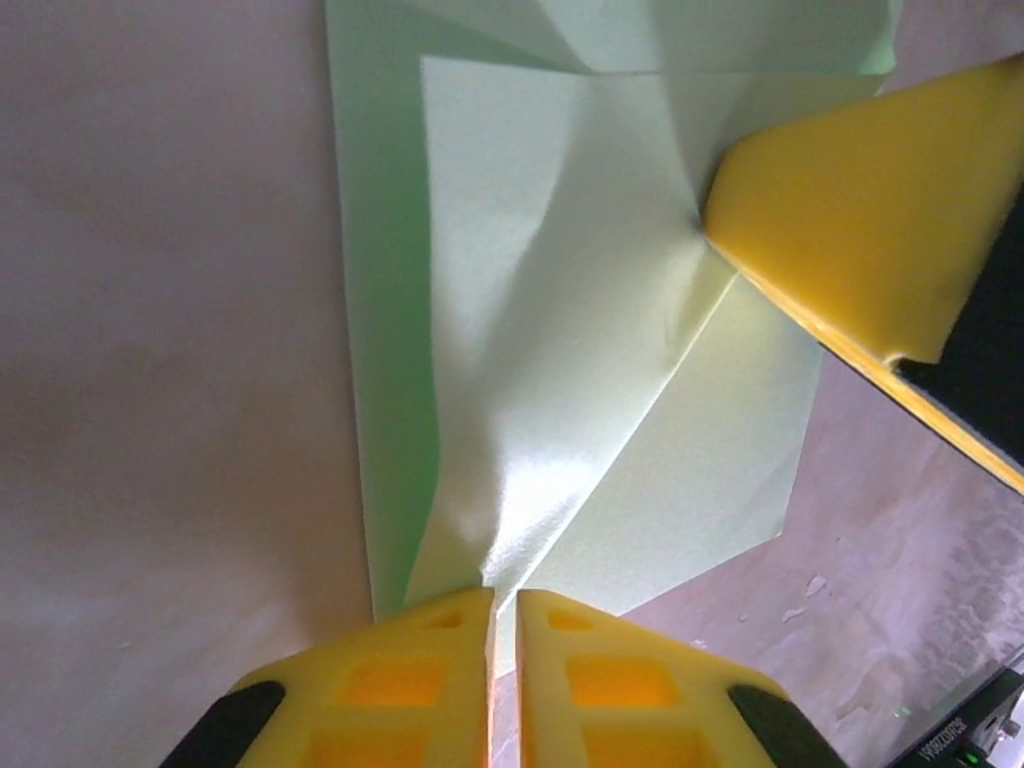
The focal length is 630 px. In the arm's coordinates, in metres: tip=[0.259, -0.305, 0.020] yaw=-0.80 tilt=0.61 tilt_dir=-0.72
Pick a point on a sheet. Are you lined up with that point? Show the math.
Sheet: pixel (560, 320)
Going straight down, the gripper lands at: (483, 595)
Offset right in the image ≈ 0.013 m
Offset up in the image ≈ 0.043 m
Image right, in the arm's axes = (cos(yaw), sin(yaw)) = (cos(-0.80), sin(-0.80)) = (0.697, -0.717)
Image up, in the arm's axes = (-sin(yaw), cos(yaw)) = (0.717, 0.697)
Move = offset right · image right + offset up · image up = 0.013 · (0.697, -0.717) + 0.043 · (0.717, 0.697) = (0.040, 0.021) m
New position = tip + move = (0.259, -0.305) + (0.040, 0.021) = (0.299, -0.284) m
Distance to move = √(0.040² + 0.021²) = 0.045 m
Lined up (within 0.02 m)? 0.045 ≥ 0.02, so no
